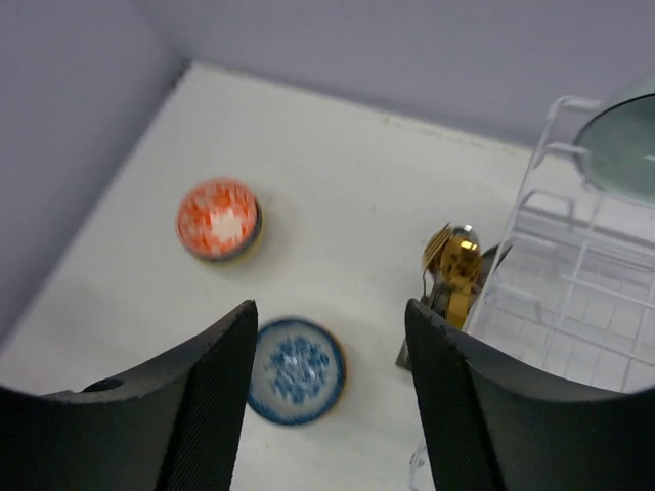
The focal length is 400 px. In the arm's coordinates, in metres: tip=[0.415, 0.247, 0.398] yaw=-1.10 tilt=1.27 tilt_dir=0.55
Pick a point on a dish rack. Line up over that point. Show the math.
Dish rack: pixel (572, 297)
Spot straight below the gripper: (409, 380)
Error right in the image ≈ 0.202 m
Error up in the image ≈ 0.093 m
Image right, in the arm's axes = (cos(yaw), sin(yaw)) = (cos(-1.10), sin(-1.10)) = (0.454, -0.891)
Image up, in the arm's axes = (-sin(yaw), cos(yaw)) = (0.891, 0.454)
Move = error right × image right + error up × image up = 0.202 × (0.454, -0.891) + 0.093 × (0.891, 0.454) = (0.175, -0.138) m
Target = tip + move = (0.415, 0.247) + (0.175, -0.138) = (0.590, 0.109) m
Distance to move = √(0.175² + (-0.138)²) = 0.223 m
Lined up to begin with (within 0.02 m)? 0.223 ≥ 0.02, so no
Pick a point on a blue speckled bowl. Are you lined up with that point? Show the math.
Blue speckled bowl: pixel (296, 369)
Spot straight below the gripper: (409, 380)
Error right in the image ≈ -0.132 m
Error up in the image ≈ 0.011 m
Image right, in the arm's axes = (cos(yaw), sin(yaw)) = (cos(-1.10), sin(-1.10)) = (0.454, -0.891)
Image up, in the arm's axes = (-sin(yaw), cos(yaw)) = (0.891, 0.454)
Move = error right × image right + error up × image up = -0.132 × (0.454, -0.891) + 0.011 × (0.891, 0.454) = (-0.050, 0.123) m
Target = tip + move = (0.415, 0.247) + (-0.050, 0.123) = (0.365, 0.370) m
Distance to move = √((-0.050)² + 0.123²) = 0.133 m
Lined up (within 0.02 m)? 0.133 ≥ 0.02, so no
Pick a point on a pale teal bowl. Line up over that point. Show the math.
Pale teal bowl: pixel (619, 143)
Spot straight below the gripper: (409, 380)
Error right in the image ≈ 0.167 m
Error up in the image ≈ 0.127 m
Image right, in the arm's axes = (cos(yaw), sin(yaw)) = (cos(-1.10), sin(-1.10)) = (0.454, -0.891)
Image up, in the arm's axes = (-sin(yaw), cos(yaw)) = (0.891, 0.454)
Move = error right × image right + error up × image up = 0.167 × (0.454, -0.891) + 0.127 × (0.891, 0.454) = (0.189, -0.091) m
Target = tip + move = (0.415, 0.247) + (0.189, -0.091) = (0.604, 0.156) m
Distance to move = √(0.189² + (-0.091)²) = 0.210 m
Lined up to begin with (within 0.02 m)? 0.210 ≥ 0.02, so no
